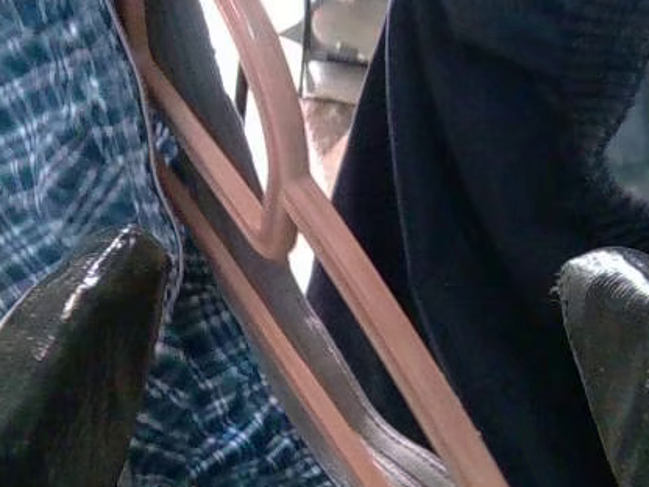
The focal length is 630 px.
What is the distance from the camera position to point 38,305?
2.85 inches

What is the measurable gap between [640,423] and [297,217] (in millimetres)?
97

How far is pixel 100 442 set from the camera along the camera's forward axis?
0.075 m

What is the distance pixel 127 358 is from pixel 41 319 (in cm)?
1.7

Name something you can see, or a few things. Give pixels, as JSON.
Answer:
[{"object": "plaid shirt", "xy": [33, 141]}]

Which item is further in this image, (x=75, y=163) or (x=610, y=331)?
(x=75, y=163)

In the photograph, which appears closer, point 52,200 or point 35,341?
point 35,341

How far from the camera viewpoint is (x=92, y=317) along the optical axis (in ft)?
0.238

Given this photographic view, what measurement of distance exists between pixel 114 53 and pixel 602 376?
0.164 meters

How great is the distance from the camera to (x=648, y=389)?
79 millimetres

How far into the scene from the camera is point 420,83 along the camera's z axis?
0.252 m

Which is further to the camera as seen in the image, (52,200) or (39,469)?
(52,200)

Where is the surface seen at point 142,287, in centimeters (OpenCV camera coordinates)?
(-2.6, 0.6, 8.8)

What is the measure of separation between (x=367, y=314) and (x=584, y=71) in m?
0.113

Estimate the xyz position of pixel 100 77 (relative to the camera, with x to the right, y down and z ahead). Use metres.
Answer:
(-0.071, -0.053, 0.195)

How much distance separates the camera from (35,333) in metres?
0.067

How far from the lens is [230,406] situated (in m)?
0.272

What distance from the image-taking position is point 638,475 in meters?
0.083
